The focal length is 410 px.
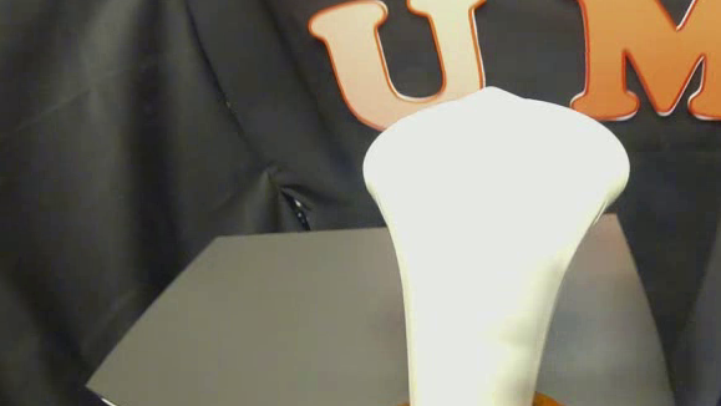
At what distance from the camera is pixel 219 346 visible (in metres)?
0.34

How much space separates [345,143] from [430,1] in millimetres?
426

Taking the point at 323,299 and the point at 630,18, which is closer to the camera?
the point at 323,299

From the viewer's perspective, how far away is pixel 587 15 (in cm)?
53.5

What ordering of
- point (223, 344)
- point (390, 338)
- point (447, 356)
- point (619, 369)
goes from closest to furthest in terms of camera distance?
point (447, 356)
point (619, 369)
point (390, 338)
point (223, 344)

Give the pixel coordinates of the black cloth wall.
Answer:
(71, 147)

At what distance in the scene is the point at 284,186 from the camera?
1.11 m

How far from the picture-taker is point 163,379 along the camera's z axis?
30.4 cm

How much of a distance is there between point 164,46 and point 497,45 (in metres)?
0.73

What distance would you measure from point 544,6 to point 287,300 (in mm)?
640

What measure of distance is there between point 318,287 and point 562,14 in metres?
0.61

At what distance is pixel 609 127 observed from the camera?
0.61 metres

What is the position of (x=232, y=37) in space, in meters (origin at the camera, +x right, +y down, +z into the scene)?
(-0.344, -0.466, 0.911)

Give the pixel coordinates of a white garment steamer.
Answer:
[483,272]

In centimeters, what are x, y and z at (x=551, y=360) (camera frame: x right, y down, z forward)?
(12.0, 11.8, 22.6)

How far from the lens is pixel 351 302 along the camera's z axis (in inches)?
13.85

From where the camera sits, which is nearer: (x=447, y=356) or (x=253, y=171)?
(x=447, y=356)

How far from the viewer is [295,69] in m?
0.93

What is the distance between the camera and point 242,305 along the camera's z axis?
0.39 metres
